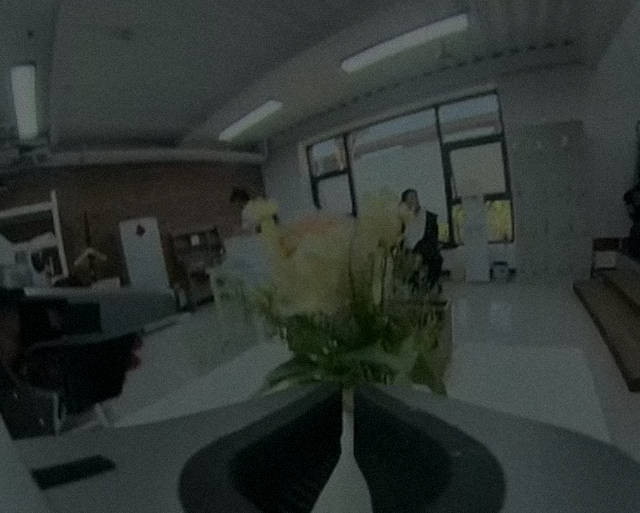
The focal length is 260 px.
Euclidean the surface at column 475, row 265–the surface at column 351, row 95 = 3.05 m
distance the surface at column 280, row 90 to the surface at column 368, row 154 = 1.81 m
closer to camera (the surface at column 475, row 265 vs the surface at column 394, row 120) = the surface at column 475, row 265
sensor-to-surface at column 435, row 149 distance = 3.53 m
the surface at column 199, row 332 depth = 3.08 m
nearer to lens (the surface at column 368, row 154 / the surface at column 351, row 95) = the surface at column 351, row 95
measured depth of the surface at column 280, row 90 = 3.18 m
